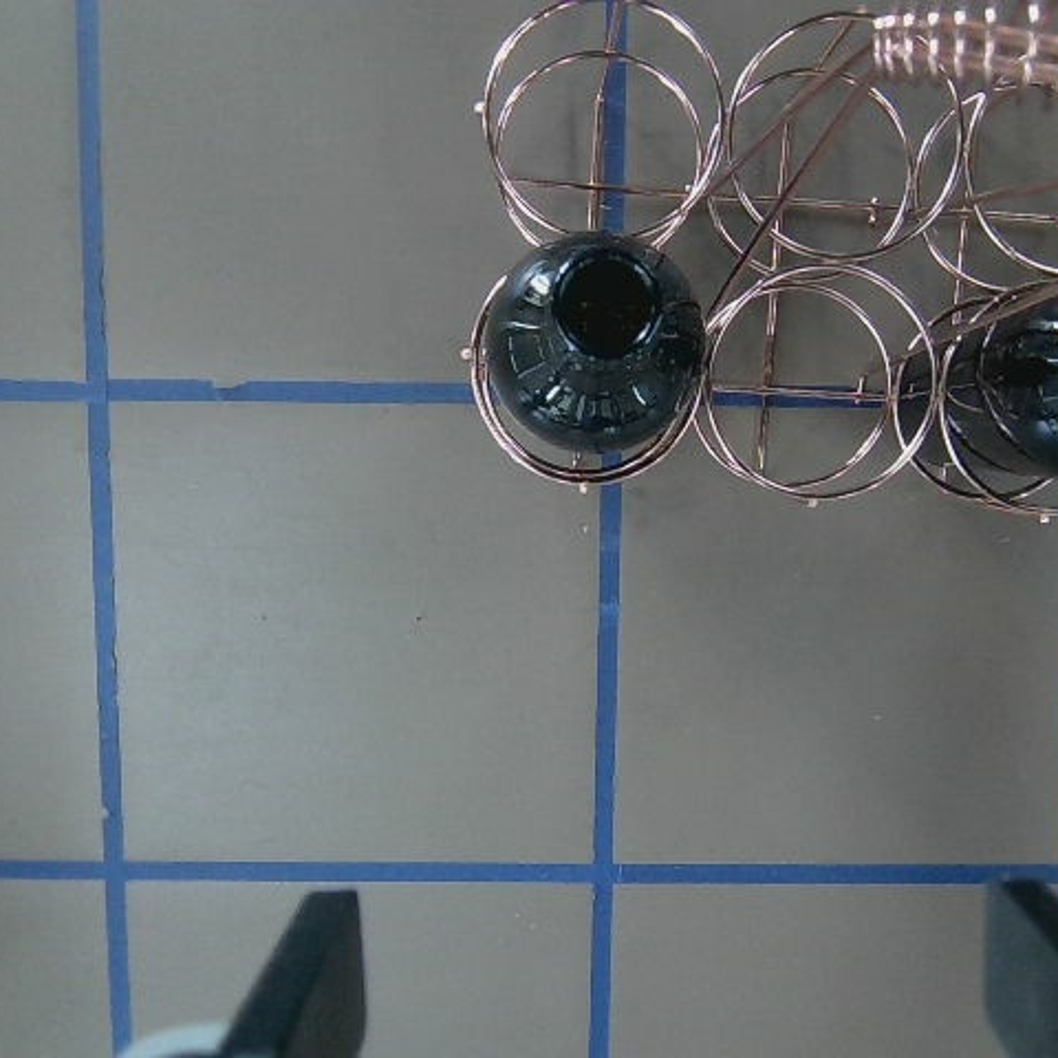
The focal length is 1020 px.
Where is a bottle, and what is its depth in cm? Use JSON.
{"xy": [618, 362], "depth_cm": 26.3}
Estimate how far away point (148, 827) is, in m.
0.507
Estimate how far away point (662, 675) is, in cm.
50.3
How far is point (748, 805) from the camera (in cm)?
51.1
